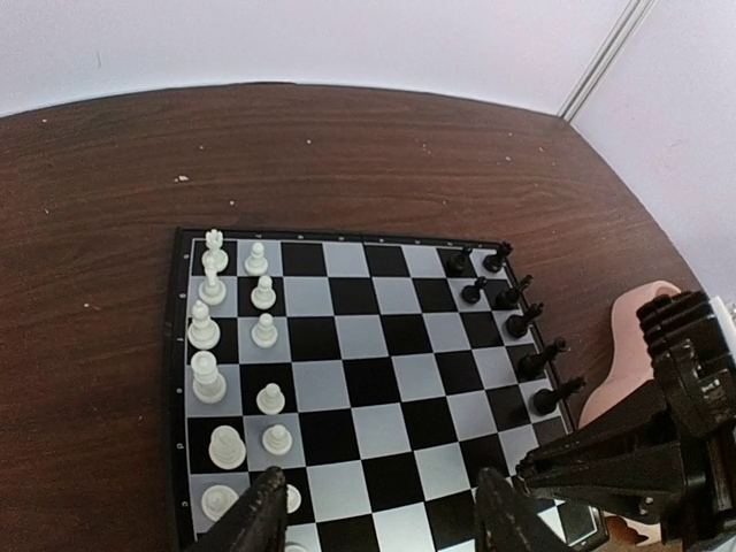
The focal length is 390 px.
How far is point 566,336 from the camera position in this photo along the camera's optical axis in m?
0.336

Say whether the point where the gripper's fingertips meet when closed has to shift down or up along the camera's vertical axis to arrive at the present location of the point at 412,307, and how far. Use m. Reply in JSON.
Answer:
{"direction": "up", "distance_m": 0.038}

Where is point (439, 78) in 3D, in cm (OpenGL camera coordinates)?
(10.1, 34.3, -56.9)

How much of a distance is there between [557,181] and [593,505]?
1.552ft

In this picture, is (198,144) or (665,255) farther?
(665,255)

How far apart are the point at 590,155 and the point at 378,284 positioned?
0.601m

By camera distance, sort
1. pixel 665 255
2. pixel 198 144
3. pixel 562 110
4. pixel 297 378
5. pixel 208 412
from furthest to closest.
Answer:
pixel 562 110 → pixel 665 255 → pixel 198 144 → pixel 297 378 → pixel 208 412

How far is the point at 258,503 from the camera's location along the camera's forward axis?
72 millimetres

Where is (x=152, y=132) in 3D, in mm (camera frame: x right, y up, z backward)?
(-229, 156, -324)

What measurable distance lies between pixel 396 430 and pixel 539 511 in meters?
0.116

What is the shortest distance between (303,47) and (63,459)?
0.510 metres

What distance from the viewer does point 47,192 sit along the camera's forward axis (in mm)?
248

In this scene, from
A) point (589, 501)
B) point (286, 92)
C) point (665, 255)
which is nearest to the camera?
point (589, 501)

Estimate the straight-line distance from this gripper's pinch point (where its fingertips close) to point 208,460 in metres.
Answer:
0.130

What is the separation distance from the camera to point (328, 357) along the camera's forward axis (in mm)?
235

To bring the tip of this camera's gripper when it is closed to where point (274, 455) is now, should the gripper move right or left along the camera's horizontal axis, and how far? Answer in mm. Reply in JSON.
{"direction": "left", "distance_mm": 57}

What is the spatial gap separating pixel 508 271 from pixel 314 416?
217mm

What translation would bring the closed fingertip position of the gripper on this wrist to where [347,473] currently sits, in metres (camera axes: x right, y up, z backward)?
(-0.018, -0.050, -0.104)

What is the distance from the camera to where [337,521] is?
180mm

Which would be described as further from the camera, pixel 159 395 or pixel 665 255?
pixel 665 255

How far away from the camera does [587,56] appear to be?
631 millimetres

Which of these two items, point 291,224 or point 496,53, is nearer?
point 291,224

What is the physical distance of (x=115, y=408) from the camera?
18.6cm

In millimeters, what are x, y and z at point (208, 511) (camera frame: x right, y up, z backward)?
(-85, -111, -158)

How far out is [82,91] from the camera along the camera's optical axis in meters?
0.336

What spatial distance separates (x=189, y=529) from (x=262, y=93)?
44.5 cm

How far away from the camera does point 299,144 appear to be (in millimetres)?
375
